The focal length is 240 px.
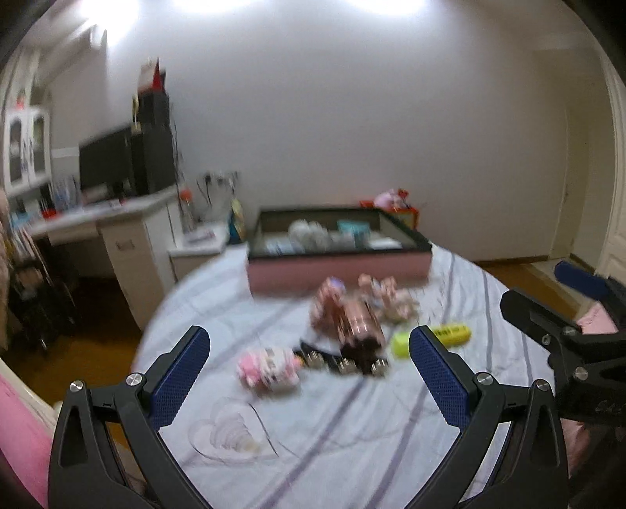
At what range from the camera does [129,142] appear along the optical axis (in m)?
0.873

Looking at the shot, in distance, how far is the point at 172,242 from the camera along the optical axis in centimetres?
116.6

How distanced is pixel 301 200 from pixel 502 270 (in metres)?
1.993

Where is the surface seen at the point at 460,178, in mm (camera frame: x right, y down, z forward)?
(1148, -596, 1473)

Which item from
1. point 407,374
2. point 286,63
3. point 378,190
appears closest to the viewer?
point 407,374

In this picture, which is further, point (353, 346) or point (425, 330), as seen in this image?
point (353, 346)

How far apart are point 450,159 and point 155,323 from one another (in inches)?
73.19

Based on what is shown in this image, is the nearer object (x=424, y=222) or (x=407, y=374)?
(x=407, y=374)

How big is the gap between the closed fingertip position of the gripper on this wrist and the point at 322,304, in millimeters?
125

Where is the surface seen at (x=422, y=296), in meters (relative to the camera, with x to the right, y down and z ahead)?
(0.166, 0.055, 0.317)

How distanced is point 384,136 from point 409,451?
155.9cm

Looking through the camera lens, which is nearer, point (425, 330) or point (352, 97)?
point (425, 330)

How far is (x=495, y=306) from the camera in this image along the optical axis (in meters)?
0.274

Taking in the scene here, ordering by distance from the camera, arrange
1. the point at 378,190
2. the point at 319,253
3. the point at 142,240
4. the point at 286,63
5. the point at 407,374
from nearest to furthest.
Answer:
the point at 407,374, the point at 319,253, the point at 142,240, the point at 286,63, the point at 378,190

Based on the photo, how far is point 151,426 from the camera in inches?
1.70

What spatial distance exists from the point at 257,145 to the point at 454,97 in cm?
144.2

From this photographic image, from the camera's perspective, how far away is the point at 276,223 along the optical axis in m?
0.527

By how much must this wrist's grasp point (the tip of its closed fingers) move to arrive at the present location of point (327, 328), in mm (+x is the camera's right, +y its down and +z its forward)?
(23, 45, 135)

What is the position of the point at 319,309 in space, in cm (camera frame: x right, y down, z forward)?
(1.3, 5.5, 25.2)

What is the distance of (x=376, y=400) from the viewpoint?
177 millimetres

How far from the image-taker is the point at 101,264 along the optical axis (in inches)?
60.40

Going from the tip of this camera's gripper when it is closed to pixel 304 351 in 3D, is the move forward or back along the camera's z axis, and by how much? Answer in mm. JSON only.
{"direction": "forward", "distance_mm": 94}

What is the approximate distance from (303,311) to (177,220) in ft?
3.988

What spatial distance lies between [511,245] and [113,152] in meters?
3.400

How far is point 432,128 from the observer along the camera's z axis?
1307mm

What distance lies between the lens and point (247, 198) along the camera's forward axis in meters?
1.421

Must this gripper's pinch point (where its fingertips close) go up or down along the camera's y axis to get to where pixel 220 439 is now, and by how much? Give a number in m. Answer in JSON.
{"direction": "down", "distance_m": 0.107}
